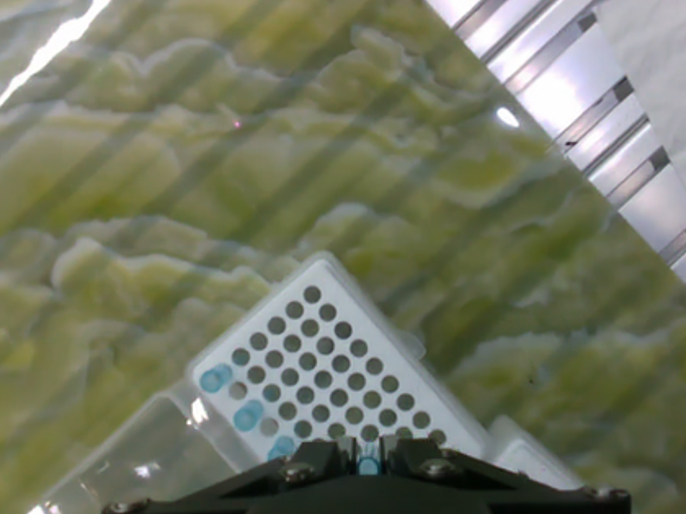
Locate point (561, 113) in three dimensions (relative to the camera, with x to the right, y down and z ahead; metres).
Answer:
(0.115, -0.076, 0.382)

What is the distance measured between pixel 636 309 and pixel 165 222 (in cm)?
25.0

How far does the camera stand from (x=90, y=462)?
1.288 feet

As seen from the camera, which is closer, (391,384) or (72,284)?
(391,384)

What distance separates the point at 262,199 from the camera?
1.277 feet

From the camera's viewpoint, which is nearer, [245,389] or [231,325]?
[245,389]

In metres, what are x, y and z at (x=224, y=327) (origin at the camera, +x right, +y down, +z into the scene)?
(-0.062, 0.037, 0.390)

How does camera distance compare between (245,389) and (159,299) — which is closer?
(245,389)

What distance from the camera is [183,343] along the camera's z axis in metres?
0.39

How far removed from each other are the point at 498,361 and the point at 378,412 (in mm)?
85

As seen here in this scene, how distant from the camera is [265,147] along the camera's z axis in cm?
38.9

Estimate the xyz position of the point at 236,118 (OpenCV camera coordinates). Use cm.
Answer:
(-5.6, -7.3, 39.0)

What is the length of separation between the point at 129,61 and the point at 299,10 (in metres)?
0.09

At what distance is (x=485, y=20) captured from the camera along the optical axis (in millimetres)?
385

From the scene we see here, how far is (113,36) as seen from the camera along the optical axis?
393 millimetres

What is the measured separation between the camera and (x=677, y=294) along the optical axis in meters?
0.38

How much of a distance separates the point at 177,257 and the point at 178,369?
0.193 ft

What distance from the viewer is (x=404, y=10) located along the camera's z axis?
38.5 cm

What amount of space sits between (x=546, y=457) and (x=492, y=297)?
0.09 meters

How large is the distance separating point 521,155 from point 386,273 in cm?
9.4

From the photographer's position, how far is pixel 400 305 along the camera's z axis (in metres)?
0.39
